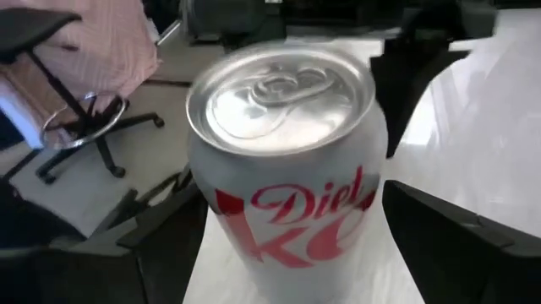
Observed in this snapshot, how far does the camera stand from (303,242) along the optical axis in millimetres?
85

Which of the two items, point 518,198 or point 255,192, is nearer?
point 255,192

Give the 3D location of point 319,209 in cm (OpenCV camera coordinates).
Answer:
(1.3, 1.6, 7.5)

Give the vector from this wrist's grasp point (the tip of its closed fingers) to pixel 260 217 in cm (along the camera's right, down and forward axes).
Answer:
(-1.3, 0.0, -3.2)

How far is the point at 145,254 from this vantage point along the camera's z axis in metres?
0.06

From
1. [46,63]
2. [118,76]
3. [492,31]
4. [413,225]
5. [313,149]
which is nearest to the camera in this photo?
[313,149]

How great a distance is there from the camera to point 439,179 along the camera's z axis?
0.650 ft

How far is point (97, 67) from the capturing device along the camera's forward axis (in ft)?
5.62

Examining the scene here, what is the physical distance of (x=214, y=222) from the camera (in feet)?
0.66

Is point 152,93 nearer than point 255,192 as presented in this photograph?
No

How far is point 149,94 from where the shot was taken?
1941 mm

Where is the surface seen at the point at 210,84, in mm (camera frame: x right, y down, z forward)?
(-18, -20, 82)

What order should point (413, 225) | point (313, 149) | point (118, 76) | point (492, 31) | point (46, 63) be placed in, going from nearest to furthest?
1. point (313, 149)
2. point (413, 225)
3. point (492, 31)
4. point (46, 63)
5. point (118, 76)

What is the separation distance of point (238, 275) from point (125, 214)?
8.3 centimetres

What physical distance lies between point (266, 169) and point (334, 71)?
0.04m

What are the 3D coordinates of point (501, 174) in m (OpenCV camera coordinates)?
(0.164, 0.016, 0.193)

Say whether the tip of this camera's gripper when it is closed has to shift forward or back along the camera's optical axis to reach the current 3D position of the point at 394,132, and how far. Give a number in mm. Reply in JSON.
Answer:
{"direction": "forward", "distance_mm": 84}

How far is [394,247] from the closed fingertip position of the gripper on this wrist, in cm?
9.9

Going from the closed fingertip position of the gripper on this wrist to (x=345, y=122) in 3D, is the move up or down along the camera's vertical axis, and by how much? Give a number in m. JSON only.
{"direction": "up", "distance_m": 0.026}

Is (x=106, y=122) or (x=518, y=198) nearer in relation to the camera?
(x=518, y=198)

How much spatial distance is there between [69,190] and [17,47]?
2.322 ft

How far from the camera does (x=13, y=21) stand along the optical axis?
1171 millimetres

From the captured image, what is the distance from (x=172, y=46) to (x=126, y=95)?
30.14 inches

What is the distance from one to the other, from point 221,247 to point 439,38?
19.1 centimetres

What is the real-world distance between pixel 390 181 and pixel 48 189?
1796mm

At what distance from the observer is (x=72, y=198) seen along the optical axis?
1357 millimetres

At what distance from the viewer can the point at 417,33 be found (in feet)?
0.55
